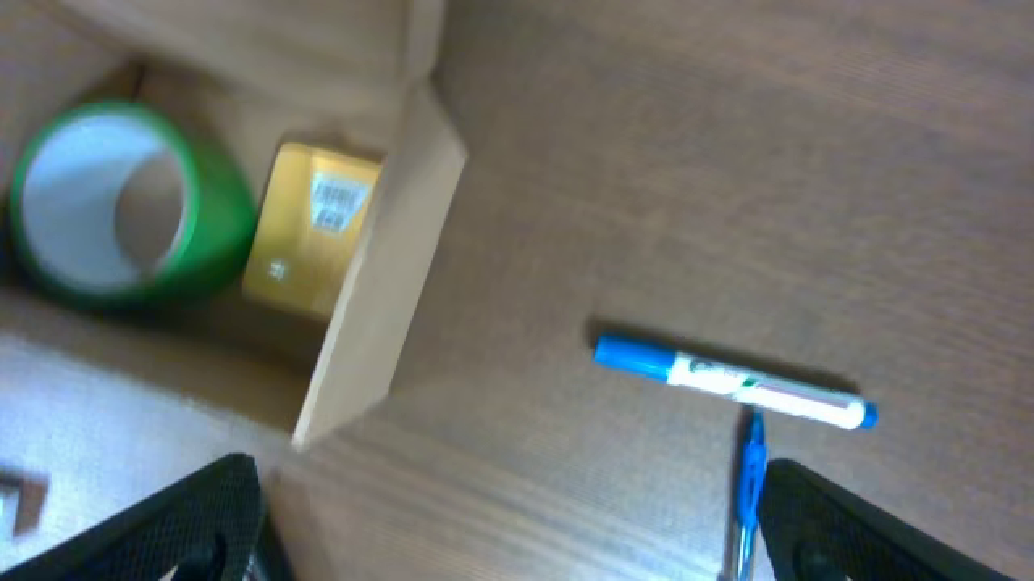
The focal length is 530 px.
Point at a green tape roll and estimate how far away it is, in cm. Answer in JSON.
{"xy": [134, 217], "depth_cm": 28.7}
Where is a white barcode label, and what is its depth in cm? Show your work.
Position in the image: (340, 194)
Edges: (331, 231), (342, 178)
Apparent size = √((342 − 331)² + (231 − 178)²) = 54 px
Physical size ≈ 2.7 cm
Depth = focal length × physical size / apparent size = 530 × 2.7 / 54 = 26.5 cm
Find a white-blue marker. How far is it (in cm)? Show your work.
Position in the image: (769, 392)
Edges: (597, 348), (876, 418)
Apparent size = √((876 − 597)² + (418 − 348)²) = 288 px
Physical size ≈ 13.7 cm
Depth = focal length × physical size / apparent size = 530 × 13.7 / 288 = 25.2 cm
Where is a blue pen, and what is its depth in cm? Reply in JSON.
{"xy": [755, 454], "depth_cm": 25.7}
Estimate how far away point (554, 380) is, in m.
0.273
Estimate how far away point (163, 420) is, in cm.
28.5
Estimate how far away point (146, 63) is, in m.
0.284
